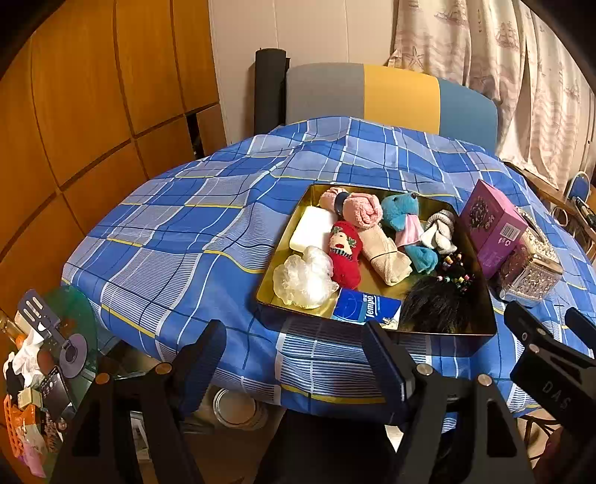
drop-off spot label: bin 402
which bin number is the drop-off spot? the drop-off spot is bin 402.
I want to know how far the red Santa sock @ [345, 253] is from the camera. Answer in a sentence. In this image, the depth of the red Santa sock @ [345, 253] is roughly 28.8 cm.
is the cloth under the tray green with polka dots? no, it's blue plaid
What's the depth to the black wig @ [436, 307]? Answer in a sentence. The range from the camera to the black wig @ [436, 307] is 22.0 cm.
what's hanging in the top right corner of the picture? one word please curtain
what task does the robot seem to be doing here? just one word sorting
